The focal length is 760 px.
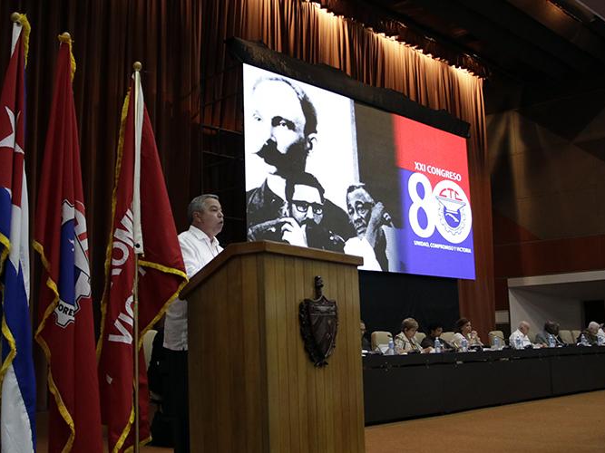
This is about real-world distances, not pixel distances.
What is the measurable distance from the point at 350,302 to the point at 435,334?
6.24 meters

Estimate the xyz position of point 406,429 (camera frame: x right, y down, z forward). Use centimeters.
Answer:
(79, 155, 576)

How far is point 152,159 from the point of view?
3704 millimetres

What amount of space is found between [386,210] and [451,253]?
5.61ft

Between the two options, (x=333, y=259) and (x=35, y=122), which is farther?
(x=35, y=122)

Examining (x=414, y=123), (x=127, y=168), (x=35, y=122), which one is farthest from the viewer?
(x=414, y=123)

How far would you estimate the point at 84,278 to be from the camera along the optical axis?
129 inches

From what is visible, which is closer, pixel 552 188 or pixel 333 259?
pixel 333 259

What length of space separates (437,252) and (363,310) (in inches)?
65.1

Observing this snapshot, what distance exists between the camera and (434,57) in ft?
45.1

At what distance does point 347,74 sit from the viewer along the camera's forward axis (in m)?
11.4

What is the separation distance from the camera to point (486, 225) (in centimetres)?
1434

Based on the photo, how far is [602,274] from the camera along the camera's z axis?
47.7ft

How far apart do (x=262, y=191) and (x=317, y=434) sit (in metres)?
6.18

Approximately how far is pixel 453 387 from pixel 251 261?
16.1 ft

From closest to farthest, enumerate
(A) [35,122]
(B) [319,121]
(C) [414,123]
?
(A) [35,122]
(B) [319,121]
(C) [414,123]

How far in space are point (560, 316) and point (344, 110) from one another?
8.77 m

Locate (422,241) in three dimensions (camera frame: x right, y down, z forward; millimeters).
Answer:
(1794, 224, 11368)

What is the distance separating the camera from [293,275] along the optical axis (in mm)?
2760

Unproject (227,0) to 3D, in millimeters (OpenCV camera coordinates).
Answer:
(-1006, -3023, 10145)

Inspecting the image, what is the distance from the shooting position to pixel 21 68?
3177mm

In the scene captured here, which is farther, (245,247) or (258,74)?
(258,74)

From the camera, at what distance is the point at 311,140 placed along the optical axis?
32.0ft
